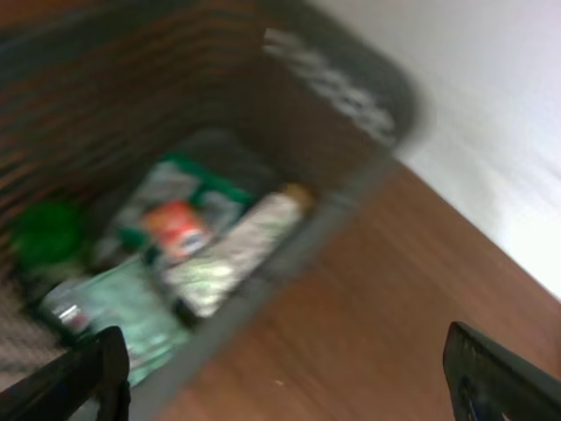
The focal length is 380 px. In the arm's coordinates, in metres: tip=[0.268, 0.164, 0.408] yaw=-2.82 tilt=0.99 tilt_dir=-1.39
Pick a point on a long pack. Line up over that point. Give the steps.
Long pack: at (241, 244)
Spot straight below the gripper: (210, 407)
Gap right in the picture ≈ 0.015 m
Gap up in the picture ≈ 0.185 m
Picture right, in the arm's axes = (cos(yaw), sin(yaw)) = (cos(-2.82), sin(-2.82)) = (-0.949, -0.316)
Picture up, in the arm's axes = (-sin(yaw), cos(yaw)) = (0.316, -0.949)
Move = gap right × picture right + gap up × picture up = 0.015 × (-0.949, -0.316) + 0.185 × (0.316, -0.949) = (0.044, -0.180) m
New position = tip + move = (0.268, 0.164) + (0.044, -0.180) = (0.312, -0.016) m
Distance to move = √(0.044² + (-0.180)²) = 0.185 m
Lined up to begin with (within 0.02 m)? 0.185 ≥ 0.02, so no
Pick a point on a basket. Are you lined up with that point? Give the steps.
Basket: at (340, 81)
Spot straight below the gripper: (210, 407)
Gap right in the picture ≈ 0.094 m
Gap up in the picture ≈ 0.310 m
Picture right, in the arm's axes = (cos(yaw), sin(yaw)) = (cos(-2.82), sin(-2.82)) = (-0.949, -0.316)
Picture up, in the arm's axes = (-sin(yaw), cos(yaw)) = (0.316, -0.949)
Move = gap right × picture right + gap up × picture up = 0.094 × (-0.949, -0.316) + 0.310 × (0.316, -0.949) = (0.009, -0.324) m
New position = tip + move = (0.268, 0.164) + (0.009, -0.324) = (0.277, -0.160) m
Distance to move = √(0.009² + (-0.324)²) = 0.324 m
Lined up (within 0.02 m)? 0.324 ≥ 0.02, so no
